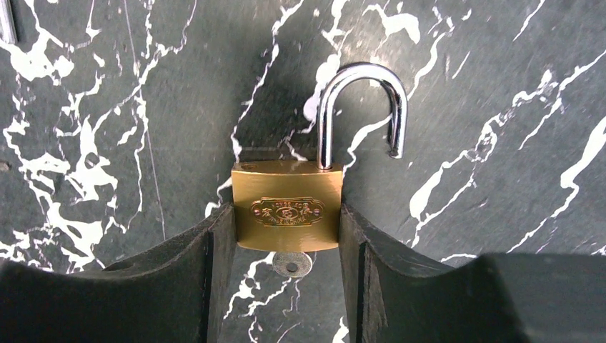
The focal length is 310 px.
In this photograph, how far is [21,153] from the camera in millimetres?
142

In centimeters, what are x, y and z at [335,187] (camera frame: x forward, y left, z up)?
(13.5, -1.4, -0.6)

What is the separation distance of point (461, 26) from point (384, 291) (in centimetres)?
12.8

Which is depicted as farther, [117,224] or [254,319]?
[117,224]

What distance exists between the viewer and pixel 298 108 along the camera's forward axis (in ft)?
0.443

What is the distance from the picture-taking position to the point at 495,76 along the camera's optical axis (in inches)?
5.12

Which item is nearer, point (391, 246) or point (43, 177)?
point (391, 246)

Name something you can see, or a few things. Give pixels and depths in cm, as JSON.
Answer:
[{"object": "key", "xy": [291, 263], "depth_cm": 15.6}, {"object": "brass padlock", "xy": [286, 207], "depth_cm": 13.5}]

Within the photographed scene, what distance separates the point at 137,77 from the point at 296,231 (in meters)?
0.095

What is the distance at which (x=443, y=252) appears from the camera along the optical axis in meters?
0.164

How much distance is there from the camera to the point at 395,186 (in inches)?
5.88

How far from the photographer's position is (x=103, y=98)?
0.133m

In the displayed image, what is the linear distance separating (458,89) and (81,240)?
19.8cm

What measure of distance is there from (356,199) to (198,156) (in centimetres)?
7.8

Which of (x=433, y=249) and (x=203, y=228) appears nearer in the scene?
(x=203, y=228)

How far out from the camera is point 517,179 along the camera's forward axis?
0.487 feet

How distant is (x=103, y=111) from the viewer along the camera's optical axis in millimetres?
135

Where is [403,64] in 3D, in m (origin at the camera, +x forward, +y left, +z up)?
(0.128, -0.041, 0.046)
